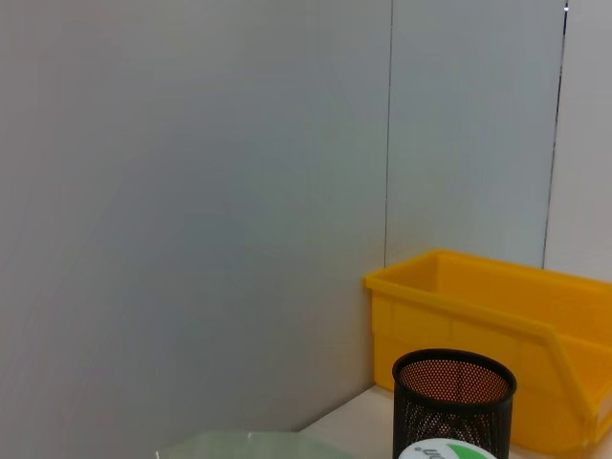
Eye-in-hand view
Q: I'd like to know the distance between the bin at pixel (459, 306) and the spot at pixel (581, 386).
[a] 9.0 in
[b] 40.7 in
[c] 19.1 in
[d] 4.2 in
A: [d] 4.2 in
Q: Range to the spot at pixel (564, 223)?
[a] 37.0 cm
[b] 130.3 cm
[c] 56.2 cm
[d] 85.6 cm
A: [d] 85.6 cm
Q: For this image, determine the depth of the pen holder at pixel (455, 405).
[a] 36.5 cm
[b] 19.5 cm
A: [a] 36.5 cm
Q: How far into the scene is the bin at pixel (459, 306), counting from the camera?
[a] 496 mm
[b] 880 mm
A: [a] 496 mm
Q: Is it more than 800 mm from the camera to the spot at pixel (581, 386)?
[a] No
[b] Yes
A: [a] No
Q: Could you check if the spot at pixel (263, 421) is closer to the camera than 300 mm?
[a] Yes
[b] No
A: [b] No
